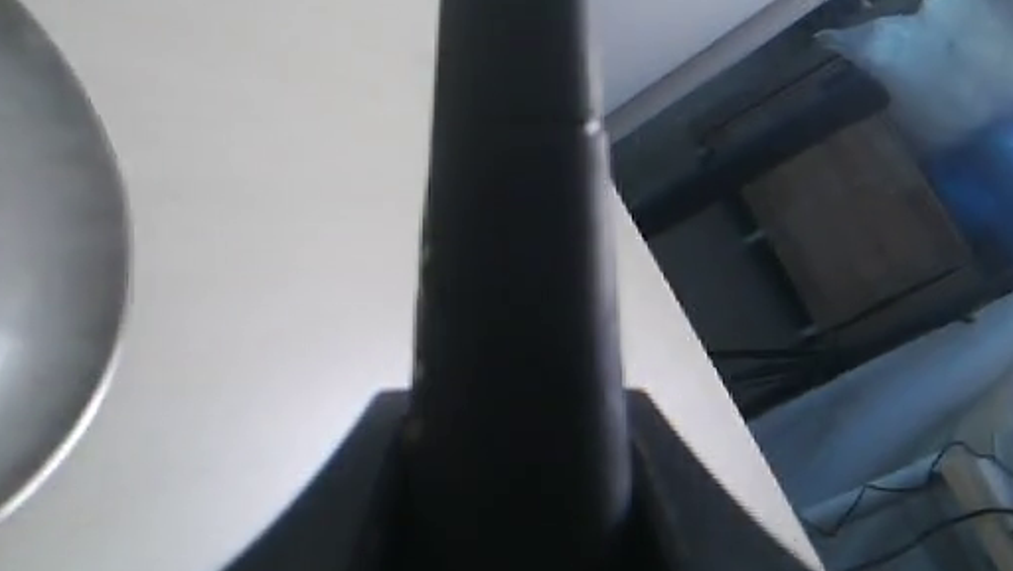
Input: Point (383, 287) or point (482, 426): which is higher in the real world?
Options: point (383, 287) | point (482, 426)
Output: point (482, 426)
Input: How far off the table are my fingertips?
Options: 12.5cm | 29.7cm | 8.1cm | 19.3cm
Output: 19.3cm
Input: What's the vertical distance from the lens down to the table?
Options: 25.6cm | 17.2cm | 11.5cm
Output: 25.6cm
